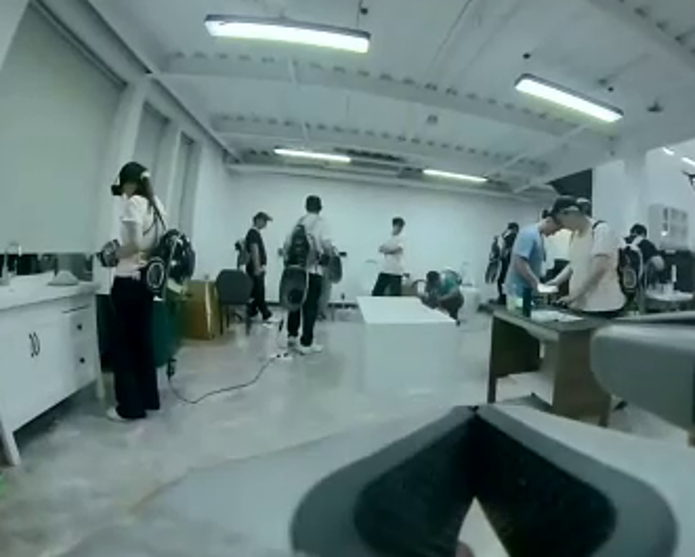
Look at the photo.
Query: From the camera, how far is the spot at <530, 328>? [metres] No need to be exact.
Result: 1.5
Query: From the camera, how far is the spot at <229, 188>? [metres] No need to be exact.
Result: 5.3
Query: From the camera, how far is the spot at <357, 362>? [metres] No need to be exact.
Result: 3.1
